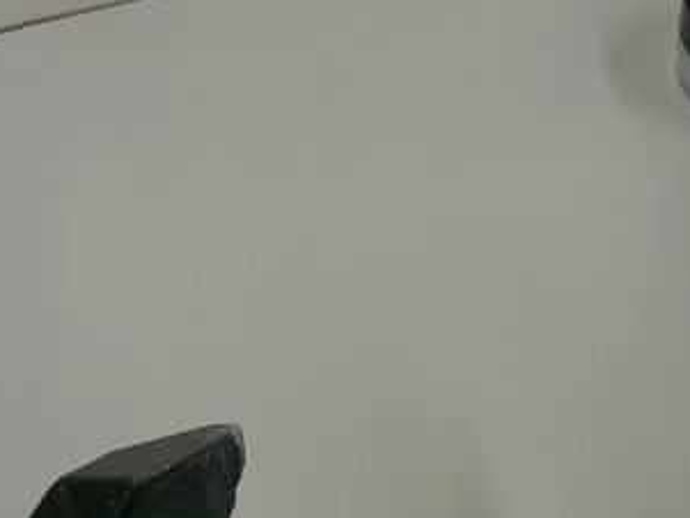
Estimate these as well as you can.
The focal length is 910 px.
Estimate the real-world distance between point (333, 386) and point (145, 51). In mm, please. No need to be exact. about 161 millimetres
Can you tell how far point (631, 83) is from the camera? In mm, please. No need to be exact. about 251 millimetres
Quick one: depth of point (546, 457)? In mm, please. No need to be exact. about 184 millimetres
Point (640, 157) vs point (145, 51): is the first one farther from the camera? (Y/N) N
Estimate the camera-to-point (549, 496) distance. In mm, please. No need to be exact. about 178 millimetres
